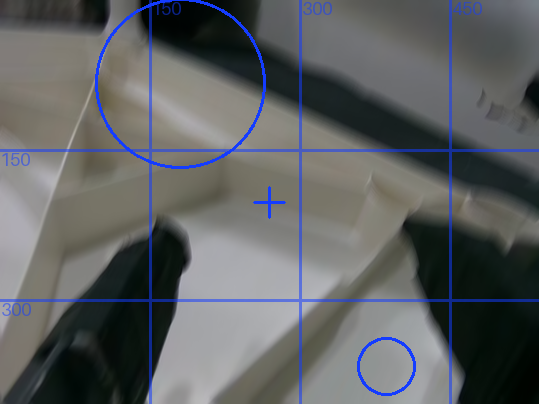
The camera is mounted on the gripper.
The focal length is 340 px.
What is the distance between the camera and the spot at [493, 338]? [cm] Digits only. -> 6.6
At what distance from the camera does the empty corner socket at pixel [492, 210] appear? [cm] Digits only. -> 22.3
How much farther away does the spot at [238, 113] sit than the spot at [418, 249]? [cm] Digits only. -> 21.4
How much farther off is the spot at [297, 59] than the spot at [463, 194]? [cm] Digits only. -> 55.2
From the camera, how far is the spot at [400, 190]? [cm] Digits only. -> 22.7
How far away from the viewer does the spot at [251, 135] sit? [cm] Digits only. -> 30.2
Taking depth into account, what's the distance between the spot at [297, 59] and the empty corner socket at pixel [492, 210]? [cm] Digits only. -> 65.5
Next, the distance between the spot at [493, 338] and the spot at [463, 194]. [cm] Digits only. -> 18.8
